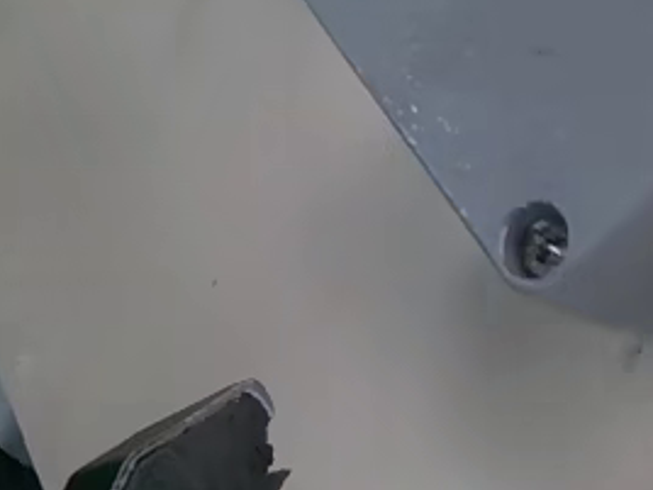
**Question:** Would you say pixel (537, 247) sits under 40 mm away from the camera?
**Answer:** no

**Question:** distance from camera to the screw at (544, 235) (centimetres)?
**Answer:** The depth is 8.9 cm.

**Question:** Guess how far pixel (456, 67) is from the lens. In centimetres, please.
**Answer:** The camera is 10.0 cm from pixel (456, 67).

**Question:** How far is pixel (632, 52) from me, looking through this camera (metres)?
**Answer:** I'd estimate 0.088 m.

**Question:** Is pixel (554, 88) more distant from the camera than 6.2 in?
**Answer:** no

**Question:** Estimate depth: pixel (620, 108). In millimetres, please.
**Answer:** 87 mm.

